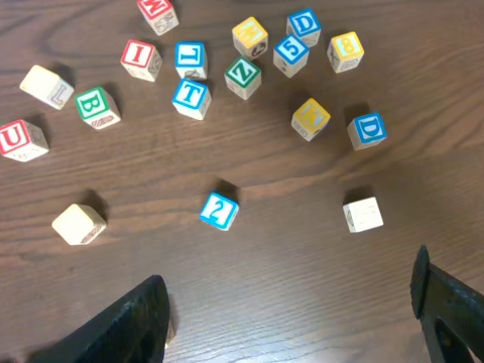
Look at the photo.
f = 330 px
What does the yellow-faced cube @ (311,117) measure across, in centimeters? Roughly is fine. 4 centimeters
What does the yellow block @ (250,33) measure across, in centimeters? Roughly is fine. 3 centimeters
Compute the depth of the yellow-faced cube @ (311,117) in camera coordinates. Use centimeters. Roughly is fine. 35 centimeters
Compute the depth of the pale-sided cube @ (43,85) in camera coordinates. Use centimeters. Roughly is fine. 34 centimeters
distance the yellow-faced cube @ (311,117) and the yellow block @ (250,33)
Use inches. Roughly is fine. 5 inches
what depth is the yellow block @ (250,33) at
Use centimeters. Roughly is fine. 36 centimeters
